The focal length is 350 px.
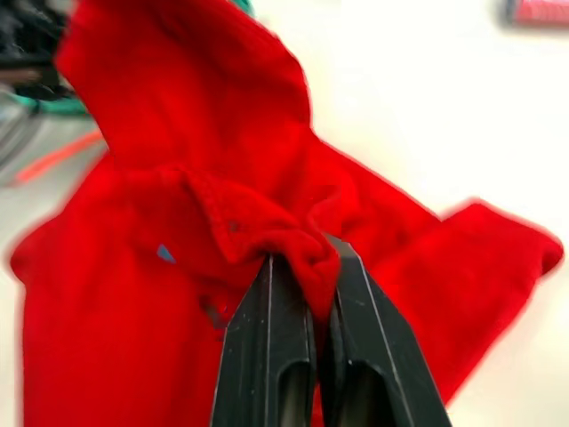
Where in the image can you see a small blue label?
[164,253]

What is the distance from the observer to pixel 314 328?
0.06 m

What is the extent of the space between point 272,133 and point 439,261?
0.10 m

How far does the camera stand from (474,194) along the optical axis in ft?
0.63

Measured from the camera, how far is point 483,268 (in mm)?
159

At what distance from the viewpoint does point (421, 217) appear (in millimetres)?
183

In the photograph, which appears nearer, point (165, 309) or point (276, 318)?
point (276, 318)

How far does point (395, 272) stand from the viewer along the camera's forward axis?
6.59 inches

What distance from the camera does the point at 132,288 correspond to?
17.7 cm

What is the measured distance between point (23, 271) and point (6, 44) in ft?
0.47

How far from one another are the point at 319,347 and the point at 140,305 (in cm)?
13.7

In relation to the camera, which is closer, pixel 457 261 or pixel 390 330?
pixel 390 330

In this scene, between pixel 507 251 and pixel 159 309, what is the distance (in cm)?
17.1

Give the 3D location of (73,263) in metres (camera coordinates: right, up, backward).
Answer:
(-0.110, -0.026, -0.179)

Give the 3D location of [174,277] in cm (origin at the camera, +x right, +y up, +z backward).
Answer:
(-5.6, -3.3, -17.9)

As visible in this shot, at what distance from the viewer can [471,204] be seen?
0.19 meters

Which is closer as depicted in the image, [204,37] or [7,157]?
[204,37]

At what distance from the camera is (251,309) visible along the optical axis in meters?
0.06
